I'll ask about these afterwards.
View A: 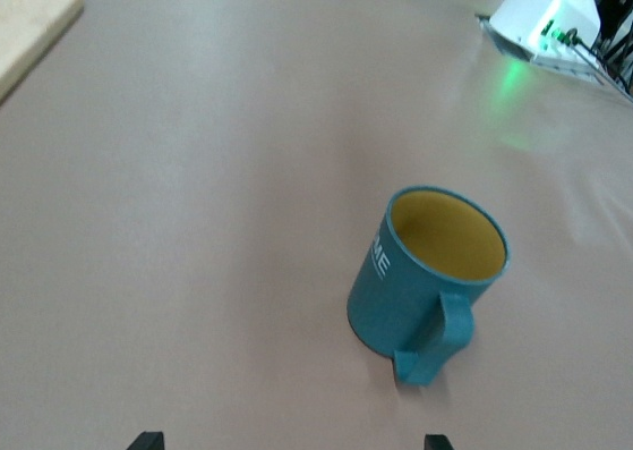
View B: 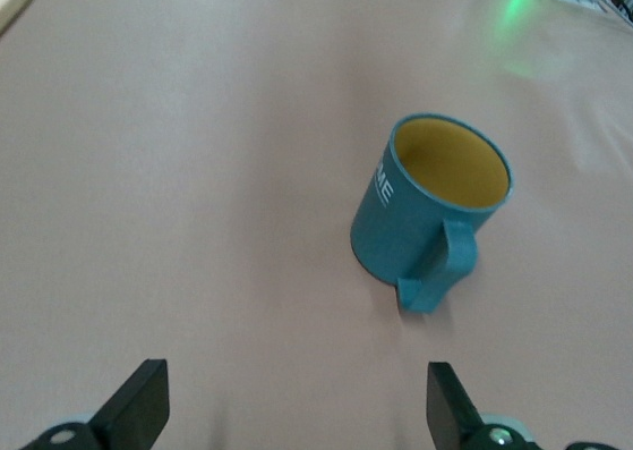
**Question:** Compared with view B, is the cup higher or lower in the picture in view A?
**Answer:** Lower.

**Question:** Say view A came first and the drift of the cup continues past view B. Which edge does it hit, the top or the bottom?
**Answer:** The top.

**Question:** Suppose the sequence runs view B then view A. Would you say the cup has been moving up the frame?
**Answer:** No.

